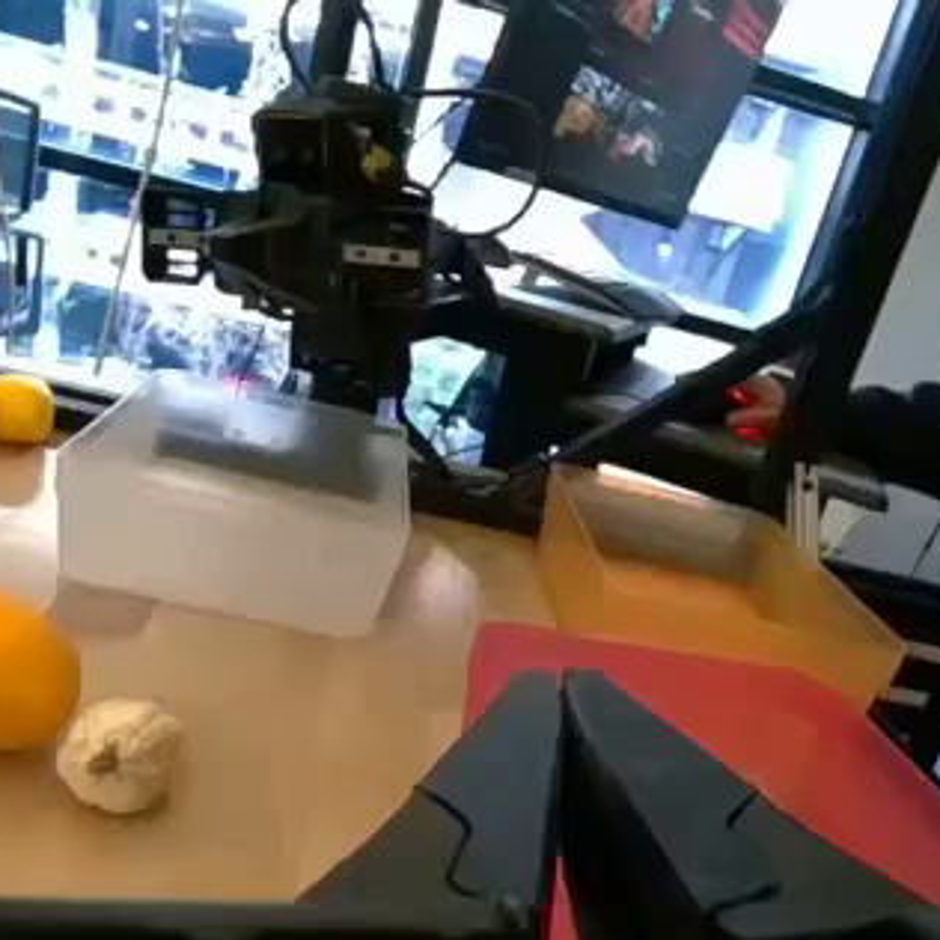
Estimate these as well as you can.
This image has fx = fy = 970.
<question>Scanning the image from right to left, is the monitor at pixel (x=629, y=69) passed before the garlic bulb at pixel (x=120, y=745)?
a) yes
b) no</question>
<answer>a</answer>
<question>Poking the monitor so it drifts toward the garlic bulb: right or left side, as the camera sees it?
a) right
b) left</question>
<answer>a</answer>
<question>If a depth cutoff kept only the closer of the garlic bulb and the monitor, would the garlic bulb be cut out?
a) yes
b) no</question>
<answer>b</answer>
